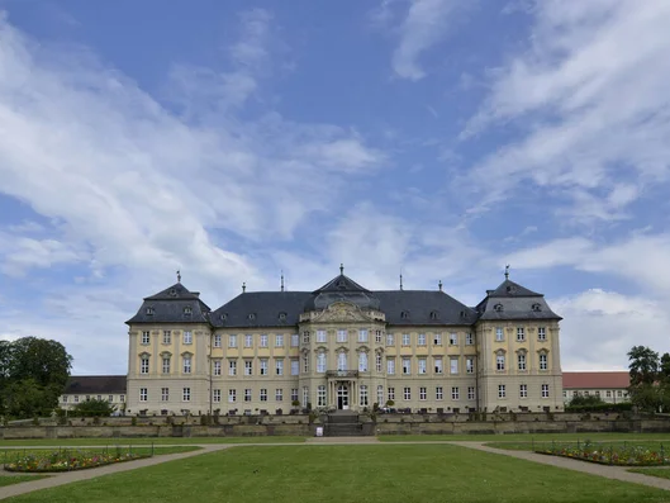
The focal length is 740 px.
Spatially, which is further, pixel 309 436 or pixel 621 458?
pixel 309 436

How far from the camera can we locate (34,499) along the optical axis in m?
19.2

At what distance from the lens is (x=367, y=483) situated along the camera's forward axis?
860 inches

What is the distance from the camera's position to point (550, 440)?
43.9 meters

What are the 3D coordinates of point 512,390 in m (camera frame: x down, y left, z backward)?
(14.98, -19.06, -79.82)

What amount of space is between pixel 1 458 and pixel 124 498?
16722mm

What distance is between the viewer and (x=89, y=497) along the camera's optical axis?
19.5 meters

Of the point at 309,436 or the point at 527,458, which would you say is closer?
the point at 527,458

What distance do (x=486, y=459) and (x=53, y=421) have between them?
163 ft

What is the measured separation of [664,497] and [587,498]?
195 centimetres

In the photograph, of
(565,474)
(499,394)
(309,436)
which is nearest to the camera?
(565,474)

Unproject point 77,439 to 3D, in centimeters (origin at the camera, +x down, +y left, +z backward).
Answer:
(1302, 1785, -5176)

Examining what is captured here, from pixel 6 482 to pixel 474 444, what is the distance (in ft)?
84.1

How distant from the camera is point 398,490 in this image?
20.1 m

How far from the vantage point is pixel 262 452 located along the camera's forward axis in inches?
1369

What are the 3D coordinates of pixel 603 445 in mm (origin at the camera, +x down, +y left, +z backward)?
(9277, -12851, -35516)

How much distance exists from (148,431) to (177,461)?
79.4 ft

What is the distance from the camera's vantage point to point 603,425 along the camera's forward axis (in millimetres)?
54724

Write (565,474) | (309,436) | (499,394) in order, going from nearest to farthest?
(565,474) < (309,436) < (499,394)

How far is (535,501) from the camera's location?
18111 mm

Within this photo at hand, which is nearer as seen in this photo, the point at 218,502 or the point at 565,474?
the point at 218,502

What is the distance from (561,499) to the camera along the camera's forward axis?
1825 cm

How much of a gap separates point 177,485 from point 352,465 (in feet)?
25.3
